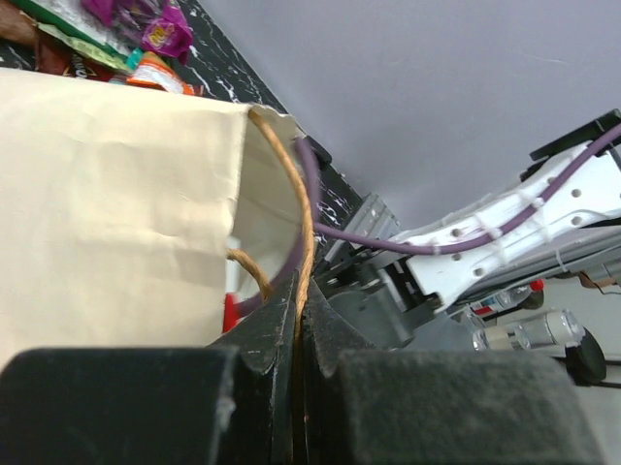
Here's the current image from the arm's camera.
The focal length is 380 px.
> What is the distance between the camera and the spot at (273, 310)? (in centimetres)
approx. 10.5 centimetres
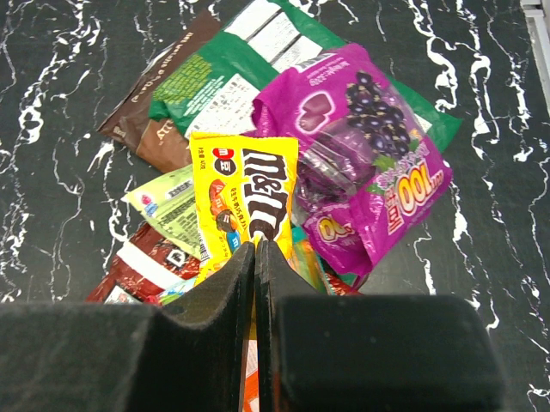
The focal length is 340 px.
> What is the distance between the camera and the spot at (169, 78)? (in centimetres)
approx. 28.5 centimetres
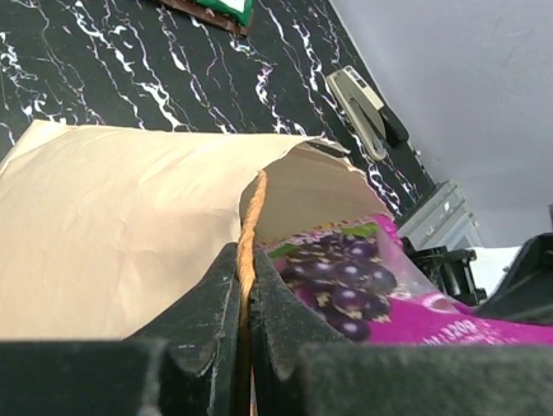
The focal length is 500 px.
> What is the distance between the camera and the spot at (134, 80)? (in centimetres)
approx. 55.1 centimetres
